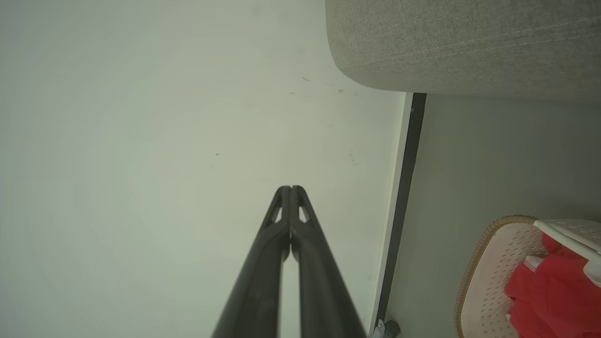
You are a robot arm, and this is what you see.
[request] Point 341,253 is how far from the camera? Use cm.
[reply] 78.4 centimetres
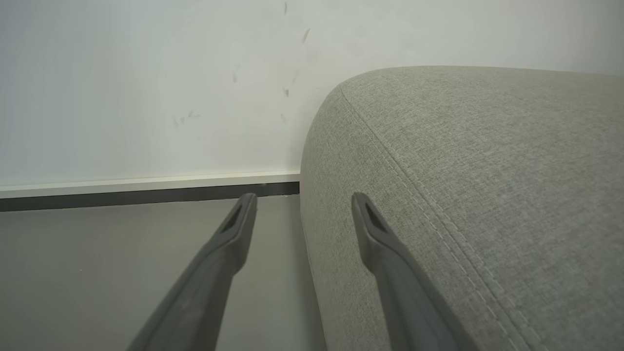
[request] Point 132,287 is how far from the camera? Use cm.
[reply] 38.4 centimetres
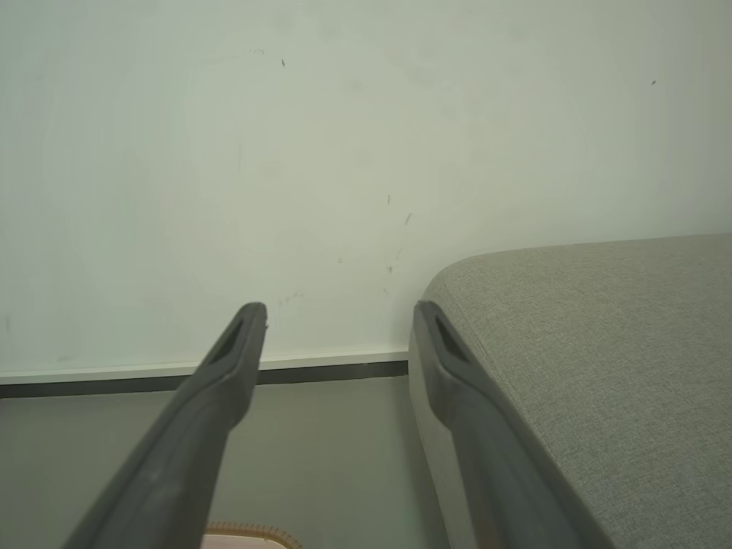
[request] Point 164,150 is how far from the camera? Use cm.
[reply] 55.7 centimetres
